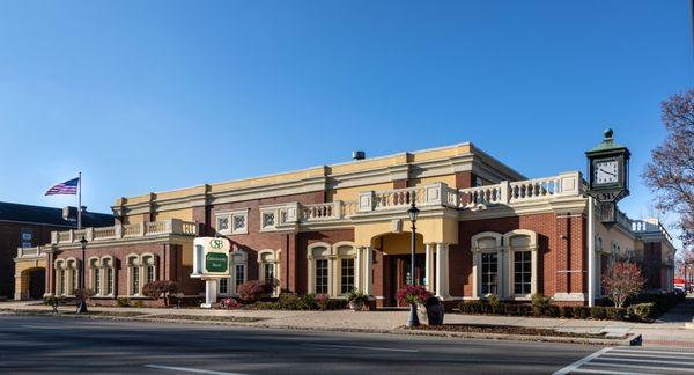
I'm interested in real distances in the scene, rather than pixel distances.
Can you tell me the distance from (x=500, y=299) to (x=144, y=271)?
23.5m

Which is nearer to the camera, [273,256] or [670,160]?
[670,160]

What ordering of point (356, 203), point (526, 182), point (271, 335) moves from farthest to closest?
point (356, 203)
point (526, 182)
point (271, 335)

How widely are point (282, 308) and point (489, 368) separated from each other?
19.9 meters

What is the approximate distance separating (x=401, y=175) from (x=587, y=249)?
1102 centimetres

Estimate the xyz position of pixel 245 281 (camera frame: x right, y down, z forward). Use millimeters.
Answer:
(-5636, 5249, 34750)

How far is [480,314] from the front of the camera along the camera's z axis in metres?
24.2

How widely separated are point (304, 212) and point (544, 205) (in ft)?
42.1

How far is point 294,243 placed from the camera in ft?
105

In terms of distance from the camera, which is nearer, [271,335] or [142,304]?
[271,335]

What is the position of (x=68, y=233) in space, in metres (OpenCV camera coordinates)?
(-20.16, 3.31, 45.22)

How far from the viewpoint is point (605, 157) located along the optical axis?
23.1 metres

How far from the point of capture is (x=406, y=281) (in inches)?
1128

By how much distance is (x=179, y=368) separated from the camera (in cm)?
1098

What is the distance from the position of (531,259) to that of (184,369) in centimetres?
1713

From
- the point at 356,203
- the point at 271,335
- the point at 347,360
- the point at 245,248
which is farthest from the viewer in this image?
the point at 245,248

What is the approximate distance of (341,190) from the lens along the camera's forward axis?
113 ft

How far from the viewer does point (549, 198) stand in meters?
24.0

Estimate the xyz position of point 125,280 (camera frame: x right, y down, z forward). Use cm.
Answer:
(-1424, 599, 4012)

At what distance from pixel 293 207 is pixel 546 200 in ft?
43.6

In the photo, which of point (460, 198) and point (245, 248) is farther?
point (245, 248)

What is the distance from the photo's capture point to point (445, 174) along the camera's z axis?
30.6 metres

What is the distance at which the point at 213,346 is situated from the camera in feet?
48.8
